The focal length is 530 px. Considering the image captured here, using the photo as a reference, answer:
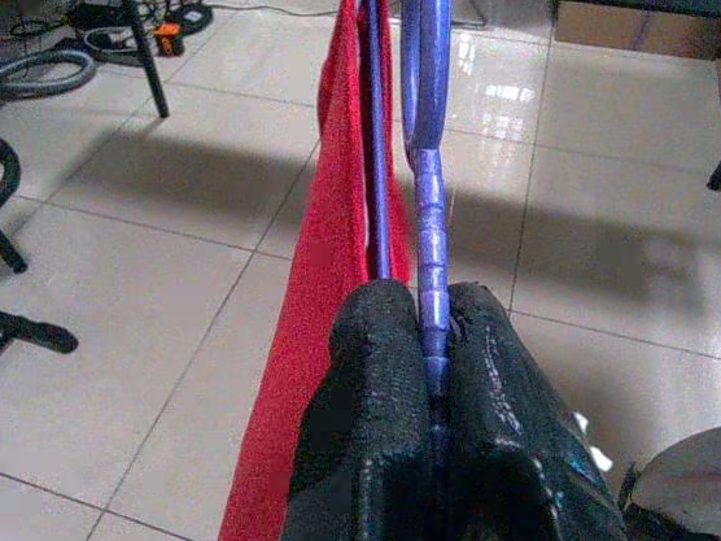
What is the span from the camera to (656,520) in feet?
1.497

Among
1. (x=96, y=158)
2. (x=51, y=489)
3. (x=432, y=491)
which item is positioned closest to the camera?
(x=432, y=491)

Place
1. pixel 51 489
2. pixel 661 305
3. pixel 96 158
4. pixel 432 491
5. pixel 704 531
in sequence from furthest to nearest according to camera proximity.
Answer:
pixel 96 158
pixel 661 305
pixel 51 489
pixel 704 531
pixel 432 491

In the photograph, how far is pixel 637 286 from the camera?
1.053 m

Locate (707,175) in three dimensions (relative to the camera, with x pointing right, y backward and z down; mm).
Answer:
(829, -1232, -227)

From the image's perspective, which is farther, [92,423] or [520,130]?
[520,130]

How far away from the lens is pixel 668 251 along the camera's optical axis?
110.4 cm

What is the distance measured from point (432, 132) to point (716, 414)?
1023mm

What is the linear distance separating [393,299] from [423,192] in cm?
2.2

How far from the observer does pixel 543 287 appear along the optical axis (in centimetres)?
106.4

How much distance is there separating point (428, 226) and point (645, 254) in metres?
1.171

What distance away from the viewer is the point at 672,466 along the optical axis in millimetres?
436

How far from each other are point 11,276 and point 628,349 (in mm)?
1211

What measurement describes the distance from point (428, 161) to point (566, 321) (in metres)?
1.002

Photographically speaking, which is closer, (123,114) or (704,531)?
(704,531)

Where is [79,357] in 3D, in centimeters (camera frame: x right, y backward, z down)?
(-50.4, -96.4, 15.6)

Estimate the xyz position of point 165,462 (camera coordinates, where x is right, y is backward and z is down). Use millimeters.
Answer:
(-309, -850, 304)

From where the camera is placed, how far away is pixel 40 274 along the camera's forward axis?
108.1cm

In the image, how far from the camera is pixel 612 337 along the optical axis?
0.986 m

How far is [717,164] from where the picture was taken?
1256 mm

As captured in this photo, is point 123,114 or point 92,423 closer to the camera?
point 92,423

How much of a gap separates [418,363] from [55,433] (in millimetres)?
991

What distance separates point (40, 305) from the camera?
3.392 ft
